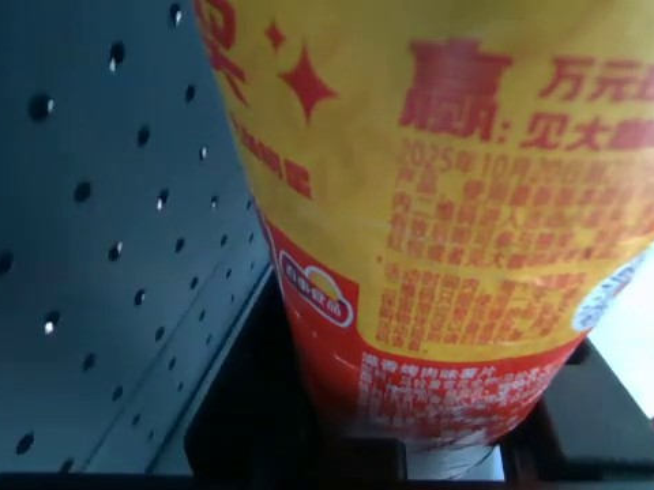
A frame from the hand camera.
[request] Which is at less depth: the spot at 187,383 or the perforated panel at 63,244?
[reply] the perforated panel at 63,244
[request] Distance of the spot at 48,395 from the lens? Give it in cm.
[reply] 12.9 cm
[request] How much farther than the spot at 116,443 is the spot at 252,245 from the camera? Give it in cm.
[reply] 7.4 cm
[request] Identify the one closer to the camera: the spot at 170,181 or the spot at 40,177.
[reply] the spot at 40,177
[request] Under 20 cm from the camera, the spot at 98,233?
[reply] yes
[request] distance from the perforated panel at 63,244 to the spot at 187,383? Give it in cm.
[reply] 11.2 cm
